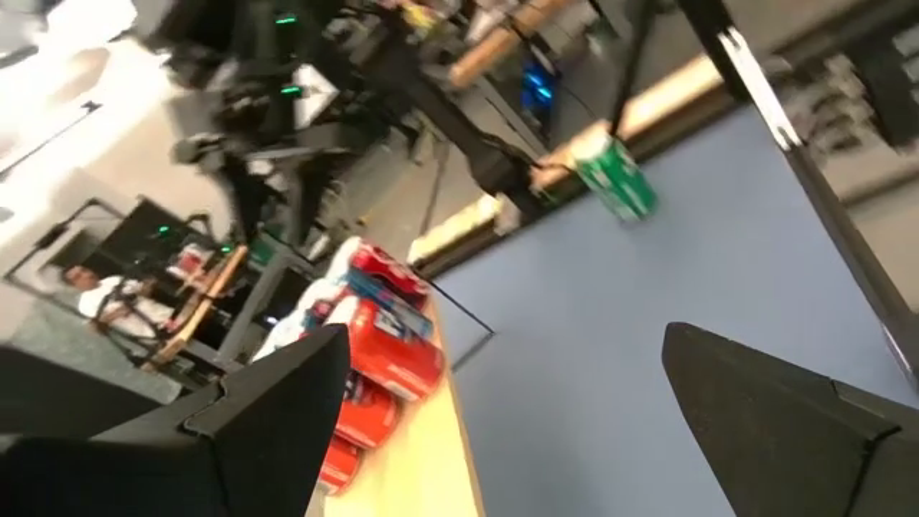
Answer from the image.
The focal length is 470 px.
Input: Which direction, right or left, gets the red can @ column 397, row 359 over to the green can @ column 610, row 174?
Output: right
Input: Based on the image, is the red can @ column 397, row 359 more than 3.2 centimetres across?
Output: yes
Input: Is the green can @ column 610, row 174 wider than 10 centimetres across?
Output: no
Input: To get the green can @ column 610, row 174 onto the red can @ column 397, row 359, is the required image direction down or up?
Output: down
